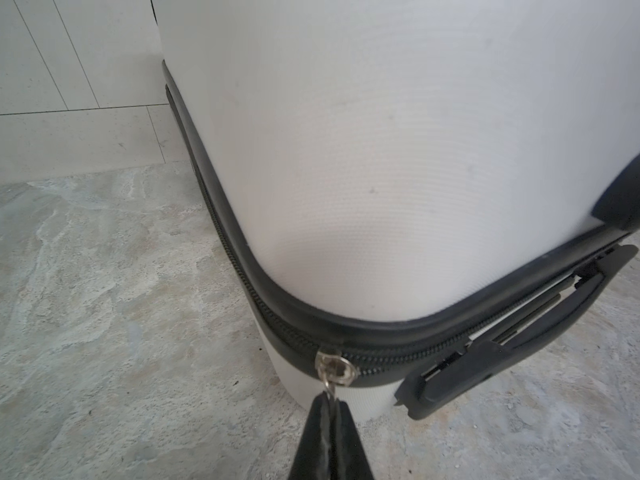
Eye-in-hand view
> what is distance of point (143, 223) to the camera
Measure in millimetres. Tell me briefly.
Looks like 323 millimetres.
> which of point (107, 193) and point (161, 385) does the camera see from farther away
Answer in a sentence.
My answer is point (107, 193).
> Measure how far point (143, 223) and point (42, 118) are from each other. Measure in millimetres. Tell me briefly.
About 247 millimetres, straight-line.
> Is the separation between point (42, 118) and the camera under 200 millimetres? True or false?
false
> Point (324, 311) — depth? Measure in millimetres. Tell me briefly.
77 millimetres or so.
